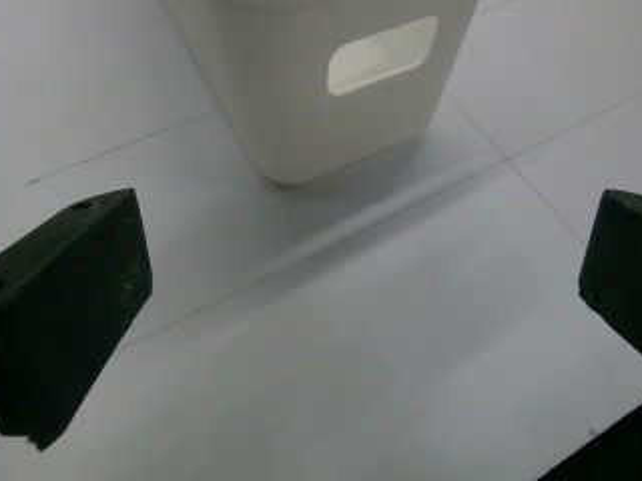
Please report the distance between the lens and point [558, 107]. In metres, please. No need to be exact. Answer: 0.22 m.
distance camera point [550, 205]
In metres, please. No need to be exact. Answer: 0.19 m.
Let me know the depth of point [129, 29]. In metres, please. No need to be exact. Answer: 0.25 m.
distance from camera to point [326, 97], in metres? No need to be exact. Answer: 0.15 m.
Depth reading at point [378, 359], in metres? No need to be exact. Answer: 0.16 m.
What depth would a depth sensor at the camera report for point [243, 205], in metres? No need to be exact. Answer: 0.19 m.
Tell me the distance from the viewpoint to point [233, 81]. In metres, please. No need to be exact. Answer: 0.14 m.
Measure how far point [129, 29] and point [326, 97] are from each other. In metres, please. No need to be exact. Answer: 0.16 m.
